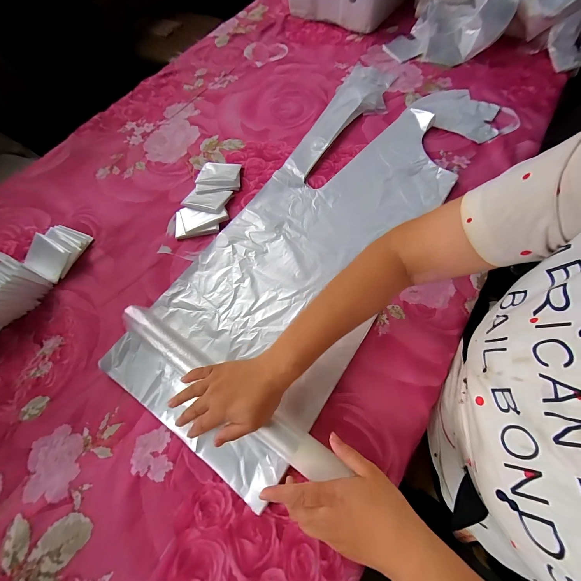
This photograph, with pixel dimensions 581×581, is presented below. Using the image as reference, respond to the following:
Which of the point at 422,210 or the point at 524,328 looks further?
the point at 422,210

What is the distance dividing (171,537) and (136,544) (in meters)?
0.042

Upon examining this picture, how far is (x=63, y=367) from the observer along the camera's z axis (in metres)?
0.390

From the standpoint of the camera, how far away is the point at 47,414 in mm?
363

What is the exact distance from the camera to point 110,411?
361 mm

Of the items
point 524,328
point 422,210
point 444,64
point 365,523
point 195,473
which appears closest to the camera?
point 524,328

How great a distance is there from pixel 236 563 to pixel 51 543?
0.734ft

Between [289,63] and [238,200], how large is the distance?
1.534 ft

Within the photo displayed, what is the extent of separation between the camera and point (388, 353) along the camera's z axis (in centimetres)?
36.4

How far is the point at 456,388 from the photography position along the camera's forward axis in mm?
335

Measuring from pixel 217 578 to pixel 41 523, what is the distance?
226 mm

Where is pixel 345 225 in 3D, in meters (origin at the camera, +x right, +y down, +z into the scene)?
(0.099, -0.117, 0.457)

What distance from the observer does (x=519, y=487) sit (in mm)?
178

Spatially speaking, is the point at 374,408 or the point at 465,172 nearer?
the point at 374,408

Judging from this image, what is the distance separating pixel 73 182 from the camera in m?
0.546

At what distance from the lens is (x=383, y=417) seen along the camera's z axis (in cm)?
33.5

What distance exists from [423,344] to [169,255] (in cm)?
44.9

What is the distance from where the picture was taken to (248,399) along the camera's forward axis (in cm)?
28.4

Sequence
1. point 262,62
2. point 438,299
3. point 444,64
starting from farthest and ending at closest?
point 262,62, point 444,64, point 438,299

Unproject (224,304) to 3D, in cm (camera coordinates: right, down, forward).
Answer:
(-10.7, 2.3, 41.3)

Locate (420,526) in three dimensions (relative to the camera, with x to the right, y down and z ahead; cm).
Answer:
(11.7, 21.2, 22.2)

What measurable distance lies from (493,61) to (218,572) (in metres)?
1.109

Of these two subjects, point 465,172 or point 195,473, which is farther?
point 465,172
